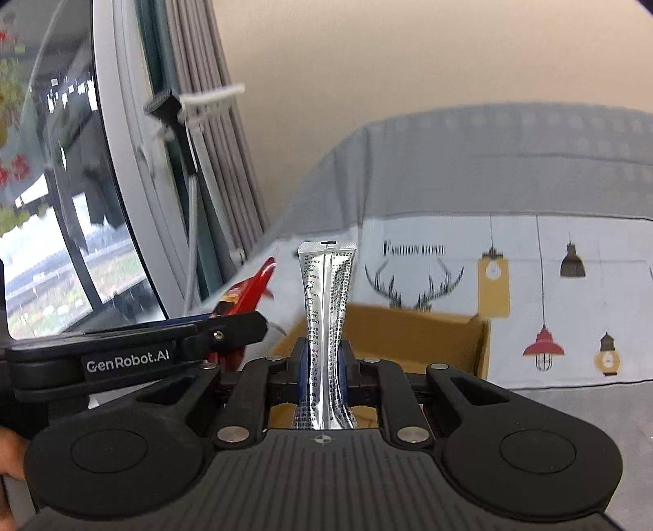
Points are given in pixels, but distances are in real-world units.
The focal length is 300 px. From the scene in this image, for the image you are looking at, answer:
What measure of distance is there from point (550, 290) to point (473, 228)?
18.9 cm

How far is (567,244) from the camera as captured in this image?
434 mm

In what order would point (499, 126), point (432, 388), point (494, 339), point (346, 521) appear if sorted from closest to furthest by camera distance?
point (346, 521) < point (432, 388) < point (494, 339) < point (499, 126)

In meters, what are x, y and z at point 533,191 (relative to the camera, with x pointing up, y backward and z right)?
(0.166, -0.477, 0.407)

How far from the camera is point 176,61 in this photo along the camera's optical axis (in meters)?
0.74

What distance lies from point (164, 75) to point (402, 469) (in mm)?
1103

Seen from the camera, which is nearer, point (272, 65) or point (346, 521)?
point (346, 521)

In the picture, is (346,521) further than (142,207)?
No

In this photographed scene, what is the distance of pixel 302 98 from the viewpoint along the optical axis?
0.86 metres

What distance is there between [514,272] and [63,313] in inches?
111.80

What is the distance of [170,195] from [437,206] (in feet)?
2.90

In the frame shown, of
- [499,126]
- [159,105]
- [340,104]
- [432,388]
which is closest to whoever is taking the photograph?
[432,388]

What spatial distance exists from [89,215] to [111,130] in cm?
130.2

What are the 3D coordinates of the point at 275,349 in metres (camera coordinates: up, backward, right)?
(-0.105, -0.434, -0.072)

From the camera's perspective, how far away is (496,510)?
3.3cm

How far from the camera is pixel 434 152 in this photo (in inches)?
23.05

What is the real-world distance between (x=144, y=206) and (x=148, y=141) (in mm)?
244

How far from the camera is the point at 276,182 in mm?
1070

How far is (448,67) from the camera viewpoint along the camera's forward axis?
611 millimetres

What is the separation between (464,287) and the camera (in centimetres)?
50.9

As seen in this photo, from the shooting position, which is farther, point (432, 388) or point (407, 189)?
point (407, 189)

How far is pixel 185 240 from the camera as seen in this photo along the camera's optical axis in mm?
1037

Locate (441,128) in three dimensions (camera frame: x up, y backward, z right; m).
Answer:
(0.328, -0.583, 0.259)
